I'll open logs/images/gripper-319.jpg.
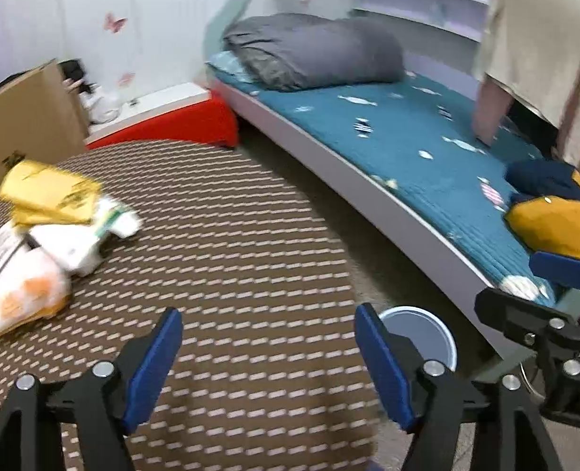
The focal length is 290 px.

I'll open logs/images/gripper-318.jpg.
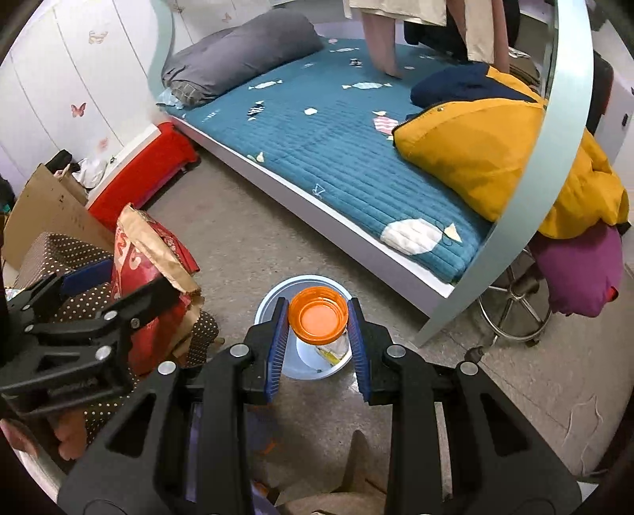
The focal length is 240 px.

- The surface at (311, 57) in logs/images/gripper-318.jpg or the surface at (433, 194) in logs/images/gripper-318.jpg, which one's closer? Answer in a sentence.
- Of the surface at (433, 194) in logs/images/gripper-318.jpg and the surface at (311, 57) in logs/images/gripper-318.jpg, nearest the camera position is the surface at (433, 194) in logs/images/gripper-318.jpg.
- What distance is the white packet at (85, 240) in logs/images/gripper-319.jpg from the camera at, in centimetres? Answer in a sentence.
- The depth of the white packet at (85, 240) in logs/images/gripper-319.jpg is 19.3 cm.
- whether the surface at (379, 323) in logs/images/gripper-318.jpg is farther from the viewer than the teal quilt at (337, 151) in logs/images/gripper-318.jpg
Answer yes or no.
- Yes.
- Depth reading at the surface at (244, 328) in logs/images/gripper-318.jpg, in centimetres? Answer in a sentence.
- Measured from the camera, the surface at (244, 328) in logs/images/gripper-318.jpg is 81.9 cm away.
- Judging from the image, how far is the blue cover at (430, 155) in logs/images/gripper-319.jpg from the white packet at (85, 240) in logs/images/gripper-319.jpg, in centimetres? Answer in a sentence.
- distance from the blue cover at (430, 155) in logs/images/gripper-319.jpg to the white packet at (85, 240) in logs/images/gripper-319.jpg is roughly 96.3 cm
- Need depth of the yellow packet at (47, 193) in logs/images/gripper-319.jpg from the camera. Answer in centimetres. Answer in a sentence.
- The camera sees the yellow packet at (47, 193) in logs/images/gripper-319.jpg at a depth of 17.3 cm.
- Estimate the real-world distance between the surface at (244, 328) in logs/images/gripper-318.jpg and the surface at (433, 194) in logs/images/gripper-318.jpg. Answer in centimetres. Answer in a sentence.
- The straight-line distance between the surface at (244, 328) in logs/images/gripper-318.jpg and the surface at (433, 194) in logs/images/gripper-318.jpg is 74.5 cm.
